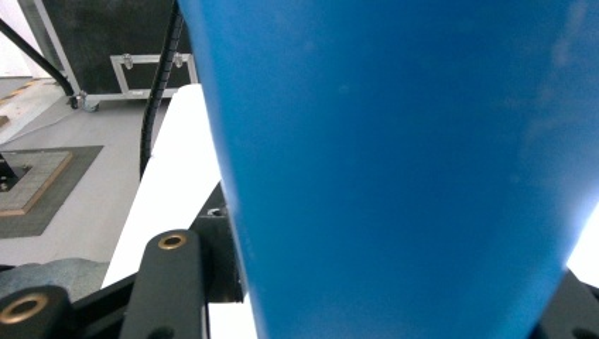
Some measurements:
From the viewpoint of this photo, point column 116, row 206 is four feet away.
From the viewpoint of this photo, point column 78, row 95 is six feet away.
From the viewpoint of this photo, point column 26, row 151 is five feet away.
From the viewpoint of this photo, point column 99, row 204 is four feet away.
Measured in 3D, the distance from point column 247, row 269 to point column 26, row 151 is seven feet.
Checking point column 482, row 134 against point column 247, row 269, the farther from the camera turns out to be point column 247, row 269.
